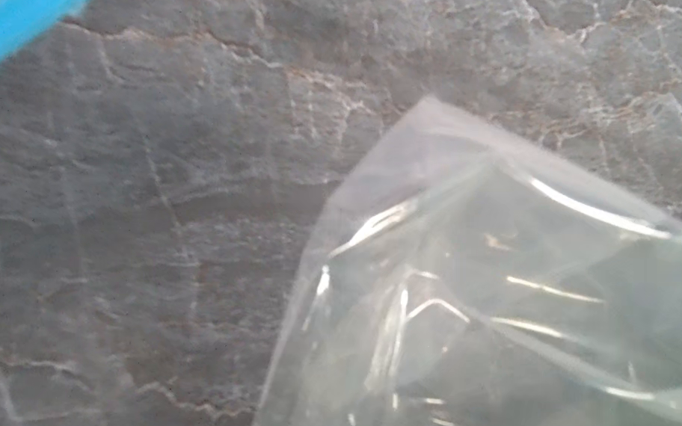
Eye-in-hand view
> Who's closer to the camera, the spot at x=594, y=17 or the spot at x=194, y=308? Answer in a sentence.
Out of the spot at x=594, y=17 and the spot at x=194, y=308, closest to the camera is the spot at x=194, y=308.
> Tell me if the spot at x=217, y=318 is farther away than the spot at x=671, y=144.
no
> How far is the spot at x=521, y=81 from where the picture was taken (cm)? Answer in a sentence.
Measured from the camera, the spot at x=521, y=81 is 13.1 cm away.
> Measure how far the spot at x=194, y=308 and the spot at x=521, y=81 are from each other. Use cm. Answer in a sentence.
In the real scene, the spot at x=194, y=308 and the spot at x=521, y=81 are separated by 9.5 cm, point to point.
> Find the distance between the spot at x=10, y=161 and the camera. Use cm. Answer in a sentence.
The camera sees the spot at x=10, y=161 at a depth of 10.1 cm.
